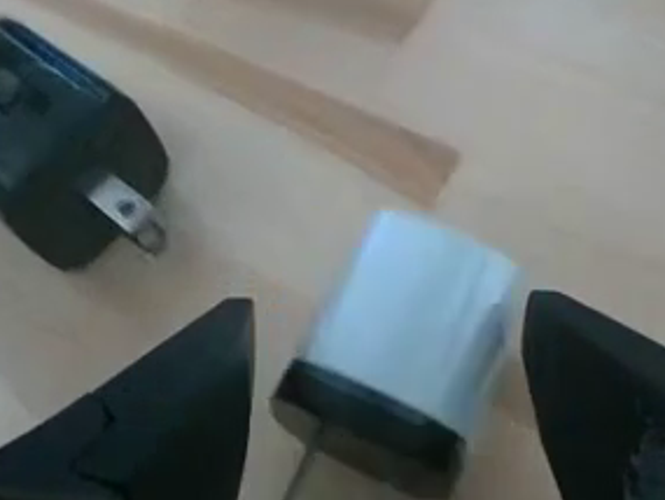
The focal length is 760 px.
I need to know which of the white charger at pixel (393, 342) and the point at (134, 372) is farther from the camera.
The white charger at pixel (393, 342).

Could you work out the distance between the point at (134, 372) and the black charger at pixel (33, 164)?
Roughly 0.066 meters.

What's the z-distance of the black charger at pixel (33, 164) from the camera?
Roughly 0.131 meters.

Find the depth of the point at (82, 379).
Roughly 0.145 meters.

